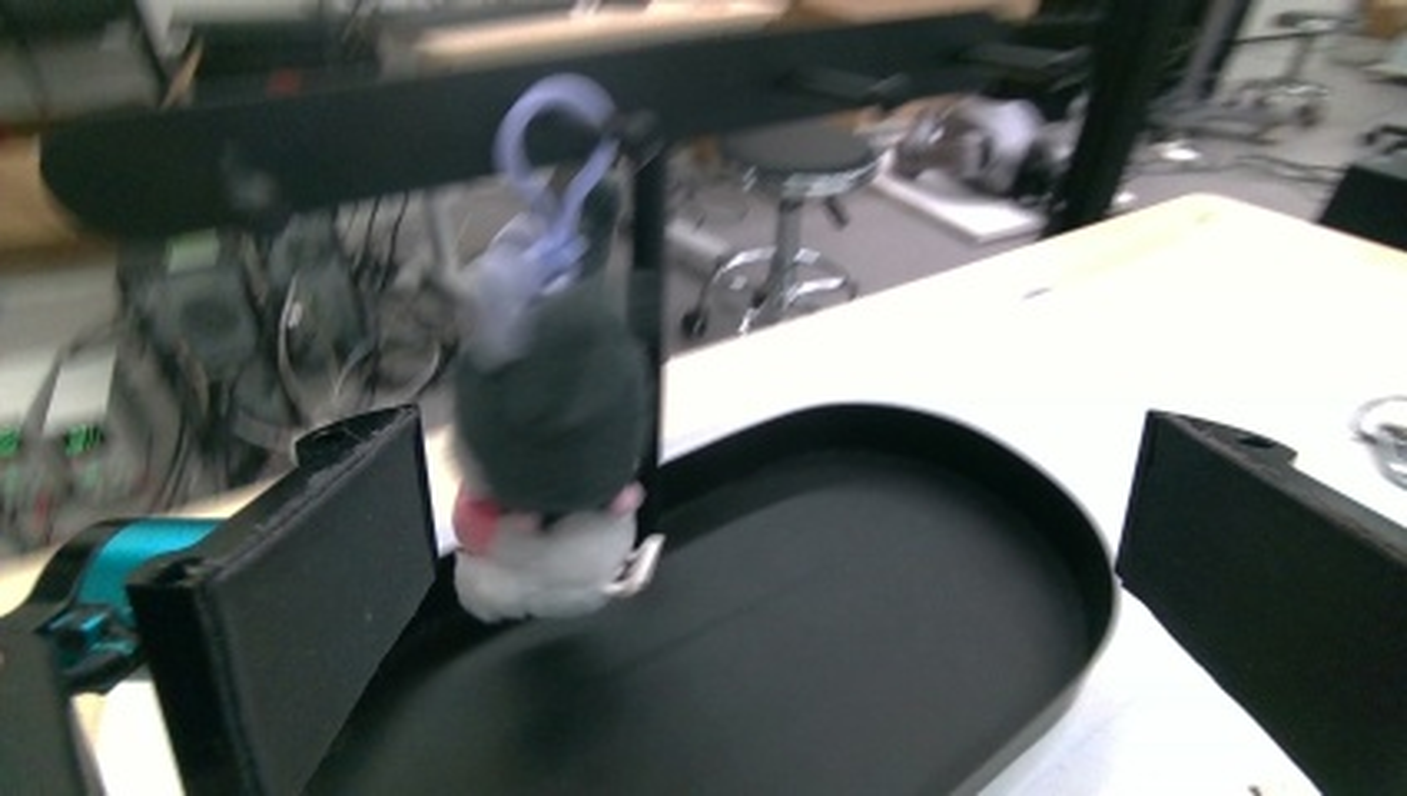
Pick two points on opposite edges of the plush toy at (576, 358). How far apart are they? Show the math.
Physical size ≈ 4.7 cm
Edges: (456, 364), (642, 356)
Apparent size = √((642 − 456)² + (364 − 356)²) = 186 px
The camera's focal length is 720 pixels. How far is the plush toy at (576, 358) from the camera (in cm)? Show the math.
Distance = focal length × physical size ÷ apparent size = 720 × 4.7 ÷ 186 = 18.2 cm
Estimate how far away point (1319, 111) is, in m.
3.557
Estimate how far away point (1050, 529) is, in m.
0.292
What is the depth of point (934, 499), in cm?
32.2
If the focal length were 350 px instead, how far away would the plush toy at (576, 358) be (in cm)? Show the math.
Distance = focal length × physical size ÷ apparent size = 350 × 4.7 ÷ 186 = 8.8 cm
